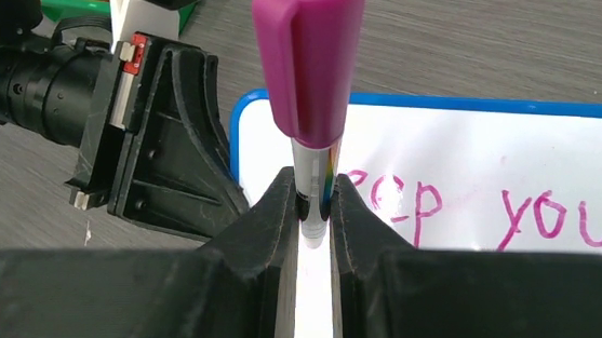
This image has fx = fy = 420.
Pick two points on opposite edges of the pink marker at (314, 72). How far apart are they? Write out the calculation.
Physical size: about 1.5 cm
Opposite edges: (262, 64), (352, 79)
Size in the image = sqrt((352 - 262)^2 + (79 - 64)^2) = 91 px
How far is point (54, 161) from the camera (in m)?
0.434
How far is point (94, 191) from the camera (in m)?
0.218
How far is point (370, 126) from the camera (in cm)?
22.1
